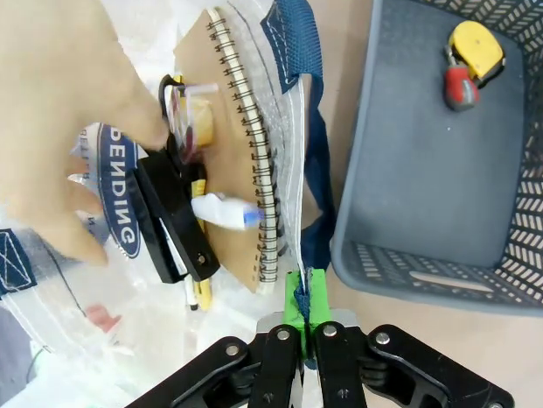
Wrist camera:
Relative to the camera, the surface at column 530, row 277 sits at a depth of 265 mm.
From where the picture was taken, the surface at column 499, row 177 is about 331 mm away.
The estimated depth of the surface at column 424, row 231 from the camera is 339 mm.
Along the camera's viewing axis, the surface at column 423, row 211 is 338 mm out.
Looking through the camera, the surface at column 476, row 361 is about 343 mm away.
